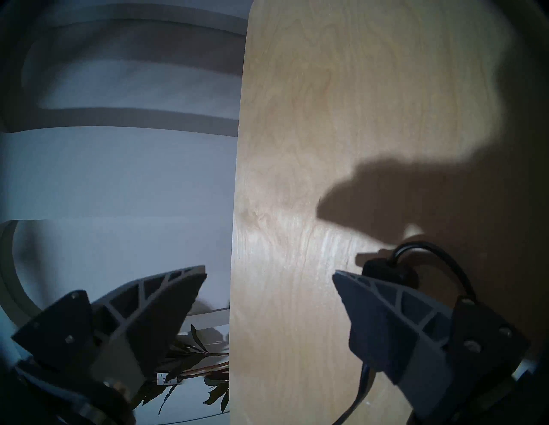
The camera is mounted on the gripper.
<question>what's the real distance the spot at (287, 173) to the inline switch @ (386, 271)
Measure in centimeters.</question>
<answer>12.9</answer>
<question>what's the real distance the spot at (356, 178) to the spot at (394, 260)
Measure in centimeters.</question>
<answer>5.3</answer>
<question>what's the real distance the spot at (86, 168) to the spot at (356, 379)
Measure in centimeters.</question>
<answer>139.8</answer>
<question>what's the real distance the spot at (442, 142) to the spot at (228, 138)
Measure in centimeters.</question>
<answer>129.9</answer>
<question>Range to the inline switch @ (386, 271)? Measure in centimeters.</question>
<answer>9.8</answer>
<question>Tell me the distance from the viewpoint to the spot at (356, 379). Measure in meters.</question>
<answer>0.124</answer>
